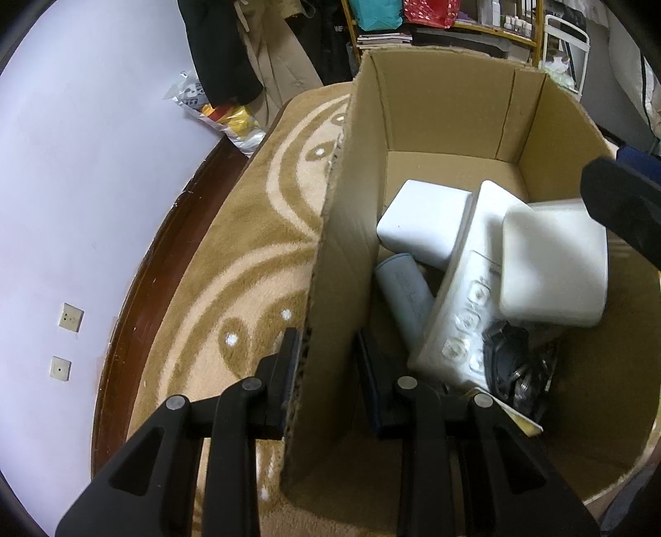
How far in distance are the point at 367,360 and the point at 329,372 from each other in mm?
15

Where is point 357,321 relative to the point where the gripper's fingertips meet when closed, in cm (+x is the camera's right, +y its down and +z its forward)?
(1.5, -0.8, -0.4)

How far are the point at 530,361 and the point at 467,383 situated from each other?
3.4 cm

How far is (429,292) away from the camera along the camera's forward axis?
5.53 inches

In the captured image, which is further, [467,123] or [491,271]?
[467,123]

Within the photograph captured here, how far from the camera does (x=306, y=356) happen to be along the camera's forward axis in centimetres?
7.5

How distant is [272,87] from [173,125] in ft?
1.314

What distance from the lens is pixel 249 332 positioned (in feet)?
0.650

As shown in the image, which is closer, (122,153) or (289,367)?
(289,367)

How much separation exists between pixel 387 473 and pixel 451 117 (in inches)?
10.59

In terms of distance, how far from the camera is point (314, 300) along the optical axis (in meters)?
0.078

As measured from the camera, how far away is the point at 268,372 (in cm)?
8.7

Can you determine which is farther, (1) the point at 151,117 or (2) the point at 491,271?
(1) the point at 151,117

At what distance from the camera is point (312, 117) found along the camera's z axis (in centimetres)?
31.5

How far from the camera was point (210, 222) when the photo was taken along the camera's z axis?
93.0 cm

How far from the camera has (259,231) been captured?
0.242 m

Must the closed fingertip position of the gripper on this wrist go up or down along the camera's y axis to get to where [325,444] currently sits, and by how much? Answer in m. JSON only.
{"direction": "down", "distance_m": 0.041}

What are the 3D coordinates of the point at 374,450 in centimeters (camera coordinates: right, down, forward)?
(3.1, 11.6, 13.2)

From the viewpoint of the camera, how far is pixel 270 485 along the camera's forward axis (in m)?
0.135

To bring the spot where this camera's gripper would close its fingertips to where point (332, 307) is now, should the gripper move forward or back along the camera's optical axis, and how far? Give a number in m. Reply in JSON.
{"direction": "back", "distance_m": 0.037}

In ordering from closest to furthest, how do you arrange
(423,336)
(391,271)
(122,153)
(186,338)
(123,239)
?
(423,336), (391,271), (186,338), (122,153), (123,239)

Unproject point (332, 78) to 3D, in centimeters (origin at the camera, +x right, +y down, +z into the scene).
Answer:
(2.3, -76.1, 80.7)

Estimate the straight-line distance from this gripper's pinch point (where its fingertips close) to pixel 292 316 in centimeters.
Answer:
7.1

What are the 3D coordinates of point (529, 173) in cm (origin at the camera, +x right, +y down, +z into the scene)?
(17.7, -8.4, 15.8)

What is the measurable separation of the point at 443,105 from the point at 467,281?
14.9 centimetres

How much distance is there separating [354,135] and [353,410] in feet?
0.490

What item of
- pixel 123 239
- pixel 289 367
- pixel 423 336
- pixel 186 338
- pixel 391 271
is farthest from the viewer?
pixel 123 239
